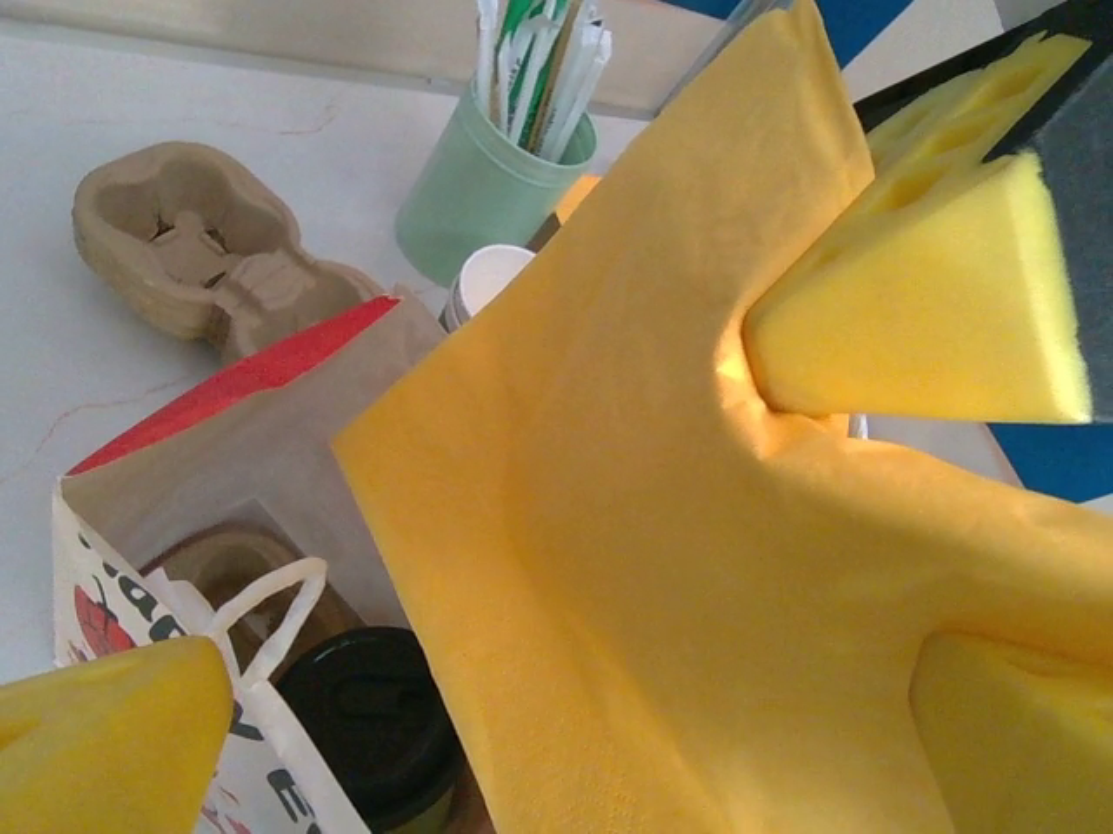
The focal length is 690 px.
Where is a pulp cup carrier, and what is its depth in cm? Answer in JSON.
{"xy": [193, 235], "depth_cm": 43.9}
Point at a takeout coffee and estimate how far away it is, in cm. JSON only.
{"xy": [374, 713], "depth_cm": 27.9}
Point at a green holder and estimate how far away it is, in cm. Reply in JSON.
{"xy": [489, 183], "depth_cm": 48.8}
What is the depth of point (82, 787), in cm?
6.8
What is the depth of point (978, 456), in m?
0.73
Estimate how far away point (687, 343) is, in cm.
10.3
